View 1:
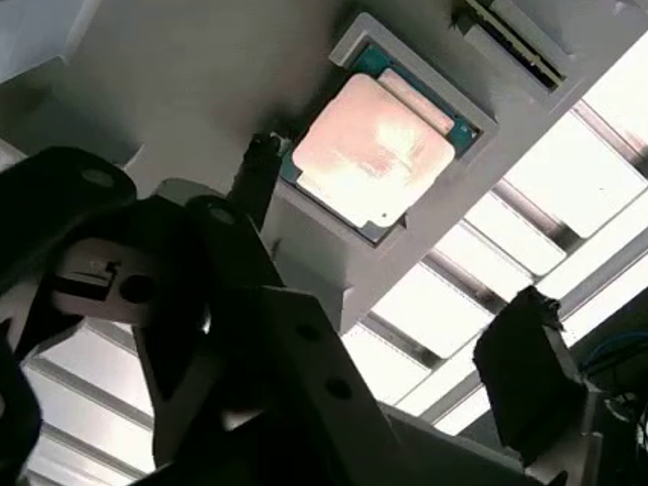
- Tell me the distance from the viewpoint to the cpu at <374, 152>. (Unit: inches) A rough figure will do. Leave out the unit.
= 8
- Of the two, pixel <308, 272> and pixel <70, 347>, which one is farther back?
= pixel <70, 347>
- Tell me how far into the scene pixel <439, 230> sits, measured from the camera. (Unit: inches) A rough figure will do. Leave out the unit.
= 9
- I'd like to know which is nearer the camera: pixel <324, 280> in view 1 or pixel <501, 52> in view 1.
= pixel <501, 52> in view 1
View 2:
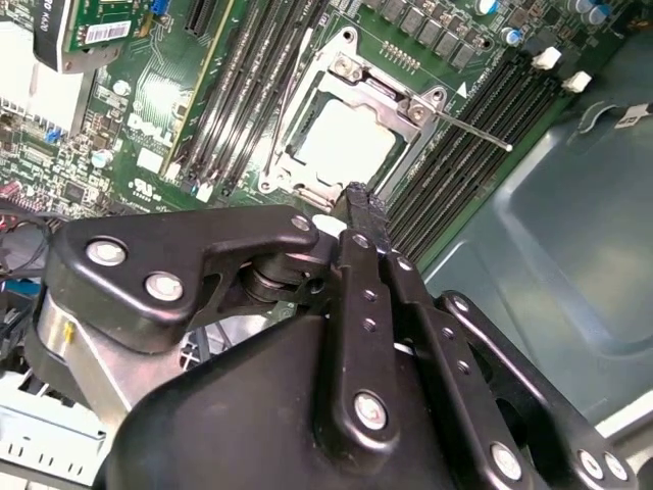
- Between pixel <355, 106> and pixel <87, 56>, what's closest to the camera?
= pixel <87, 56>
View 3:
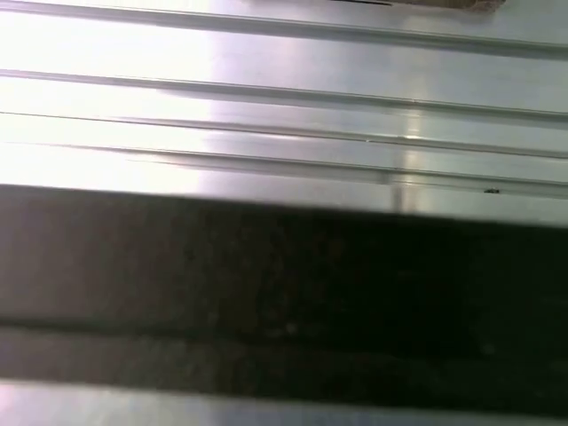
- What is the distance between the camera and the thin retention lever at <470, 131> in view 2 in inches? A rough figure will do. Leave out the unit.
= 9
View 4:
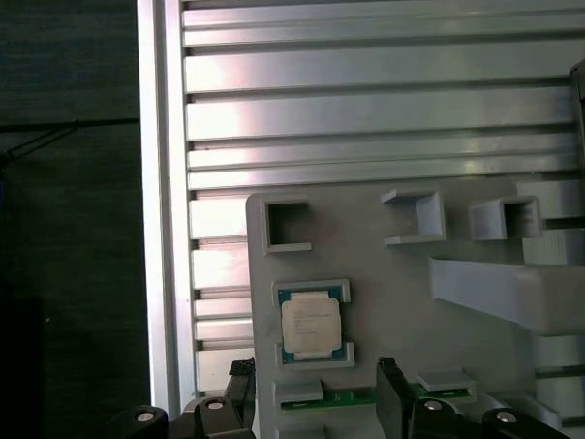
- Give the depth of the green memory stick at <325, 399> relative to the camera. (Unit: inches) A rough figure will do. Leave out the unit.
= 11
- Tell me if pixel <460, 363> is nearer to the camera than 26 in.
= yes
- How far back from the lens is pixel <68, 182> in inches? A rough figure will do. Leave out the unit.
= 46
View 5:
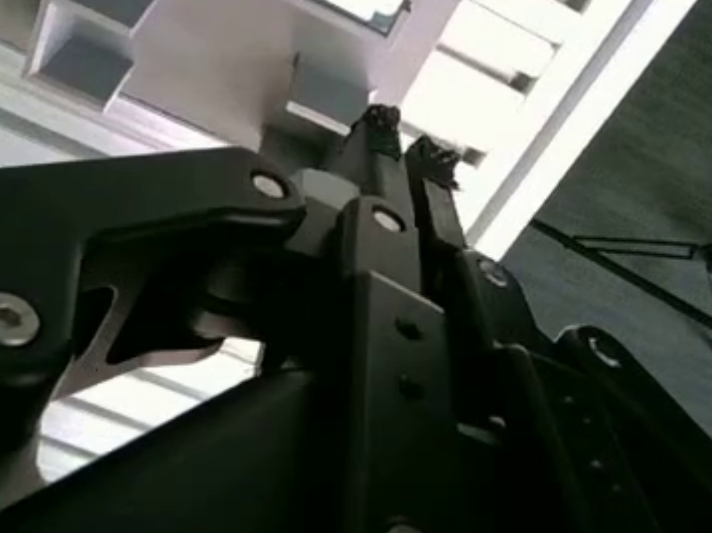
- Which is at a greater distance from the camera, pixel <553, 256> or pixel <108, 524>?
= pixel <553, 256>
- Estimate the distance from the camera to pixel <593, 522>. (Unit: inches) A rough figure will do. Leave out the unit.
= 3
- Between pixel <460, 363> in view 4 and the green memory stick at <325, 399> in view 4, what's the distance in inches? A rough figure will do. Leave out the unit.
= 4
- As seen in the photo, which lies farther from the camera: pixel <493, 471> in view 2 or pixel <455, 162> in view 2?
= pixel <455, 162> in view 2
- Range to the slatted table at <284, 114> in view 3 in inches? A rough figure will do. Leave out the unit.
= 8
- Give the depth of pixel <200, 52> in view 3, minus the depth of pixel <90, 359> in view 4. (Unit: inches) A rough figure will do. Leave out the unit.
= -36
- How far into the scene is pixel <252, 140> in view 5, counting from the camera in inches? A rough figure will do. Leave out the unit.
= 14
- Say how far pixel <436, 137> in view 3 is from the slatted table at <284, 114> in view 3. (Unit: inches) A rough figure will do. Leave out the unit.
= 3
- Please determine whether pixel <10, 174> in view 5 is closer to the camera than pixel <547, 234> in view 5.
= yes
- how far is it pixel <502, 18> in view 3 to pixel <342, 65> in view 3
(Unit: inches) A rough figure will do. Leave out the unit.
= 4
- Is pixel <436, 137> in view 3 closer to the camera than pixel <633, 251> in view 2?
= no
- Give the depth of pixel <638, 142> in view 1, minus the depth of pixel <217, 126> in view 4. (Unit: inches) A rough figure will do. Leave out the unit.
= -4
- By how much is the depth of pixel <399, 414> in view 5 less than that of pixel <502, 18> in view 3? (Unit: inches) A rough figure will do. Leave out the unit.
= 5
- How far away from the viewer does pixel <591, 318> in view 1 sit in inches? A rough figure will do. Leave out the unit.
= 10
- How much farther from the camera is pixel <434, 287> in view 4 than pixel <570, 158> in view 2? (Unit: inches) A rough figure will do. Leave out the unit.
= 4
